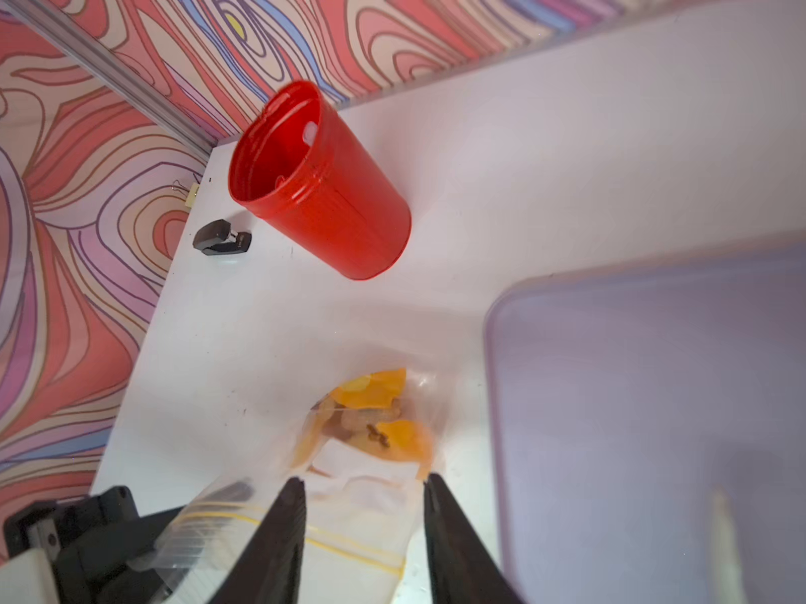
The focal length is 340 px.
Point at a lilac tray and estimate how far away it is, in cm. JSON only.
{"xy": [672, 382], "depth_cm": 22.1}
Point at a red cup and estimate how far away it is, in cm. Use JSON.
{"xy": [307, 179], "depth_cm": 25.2}
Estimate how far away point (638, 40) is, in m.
0.304
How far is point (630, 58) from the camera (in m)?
0.302
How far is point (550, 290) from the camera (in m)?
0.276
